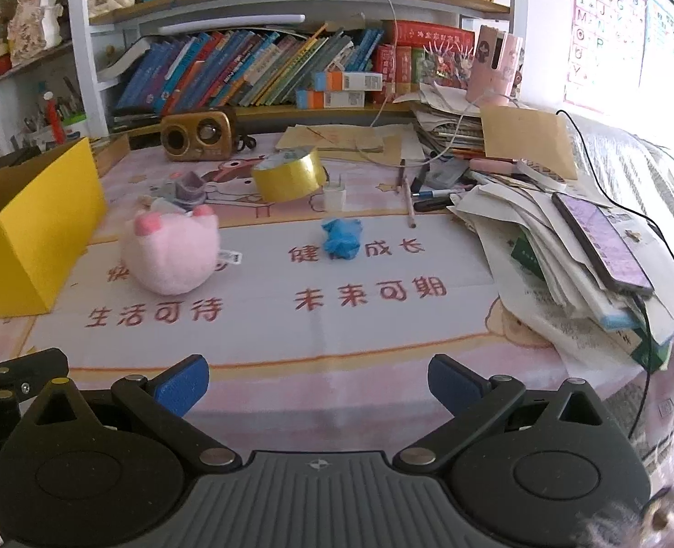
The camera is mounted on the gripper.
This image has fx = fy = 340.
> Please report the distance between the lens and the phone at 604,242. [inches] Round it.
10 in
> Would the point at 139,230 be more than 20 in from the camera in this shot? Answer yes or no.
no
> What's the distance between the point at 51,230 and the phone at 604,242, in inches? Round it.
22 in
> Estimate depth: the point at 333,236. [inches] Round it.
13 in
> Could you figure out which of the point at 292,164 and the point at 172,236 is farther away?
the point at 292,164
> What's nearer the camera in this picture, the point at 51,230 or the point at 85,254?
the point at 51,230
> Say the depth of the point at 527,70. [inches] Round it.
33 in
